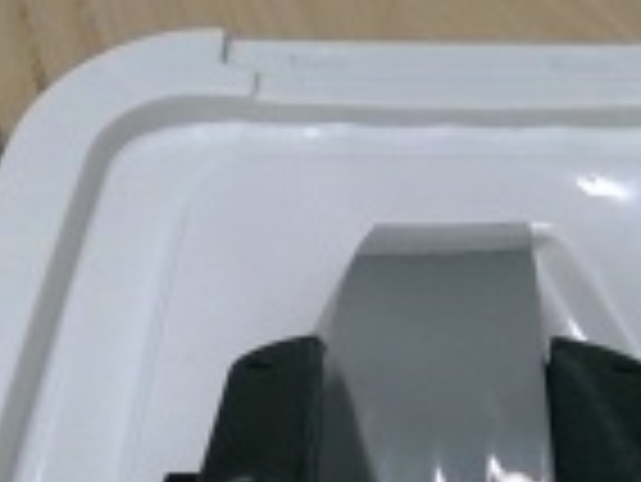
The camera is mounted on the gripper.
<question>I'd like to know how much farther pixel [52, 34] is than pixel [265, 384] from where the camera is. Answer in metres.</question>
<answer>0.347 m.</answer>
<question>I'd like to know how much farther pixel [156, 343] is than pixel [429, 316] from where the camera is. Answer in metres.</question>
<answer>0.078 m.</answer>
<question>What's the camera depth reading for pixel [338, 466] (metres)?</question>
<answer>0.091 m.</answer>
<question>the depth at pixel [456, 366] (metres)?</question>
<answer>0.096 m.</answer>
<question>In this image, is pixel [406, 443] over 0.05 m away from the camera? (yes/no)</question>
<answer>Yes.</answer>
